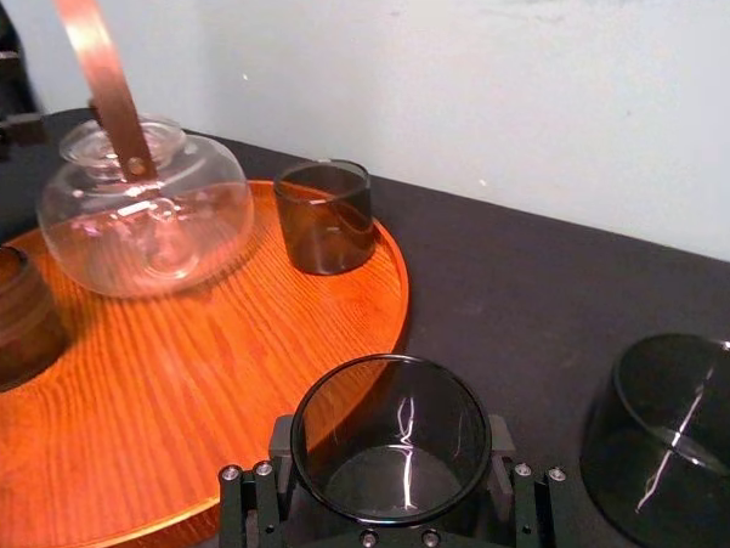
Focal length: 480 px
In the depth comparison of point <668, 293> and point <63, 47>, the closer one is point <668, 293>.
When point <288, 65> and point <409, 469> are compared by camera distance, the farther is point <288, 65>.
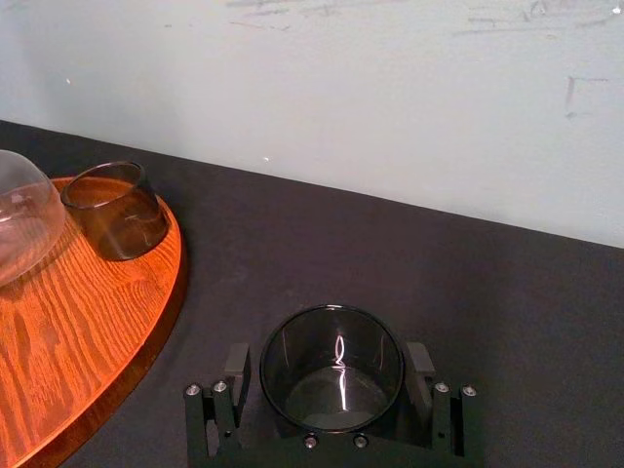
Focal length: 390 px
In the depth comparison of point <334, 212> and point <94, 43>, the closer one is point <334, 212>.
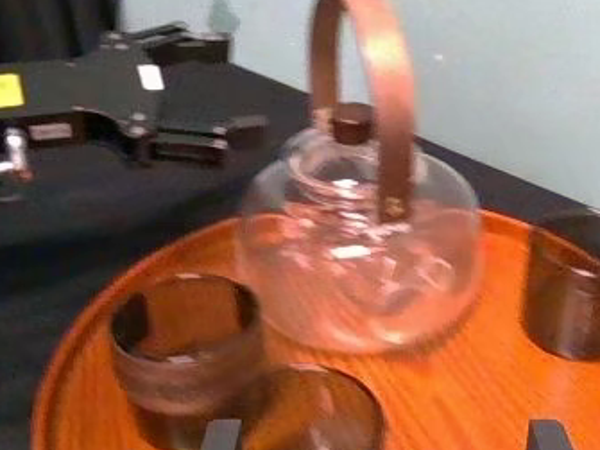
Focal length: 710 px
In the depth comparison of point <29, 325> and point <248, 294>, the closer one is point <248, 294>.
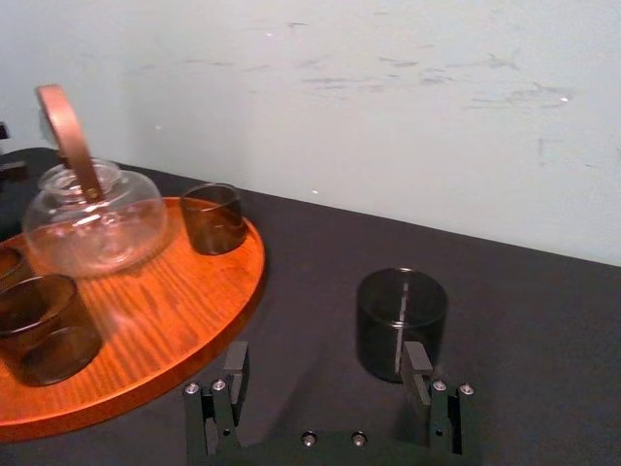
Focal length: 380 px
In the depth comparison of point <158, 131> and point <389, 407>, the closer one is point <389, 407>.
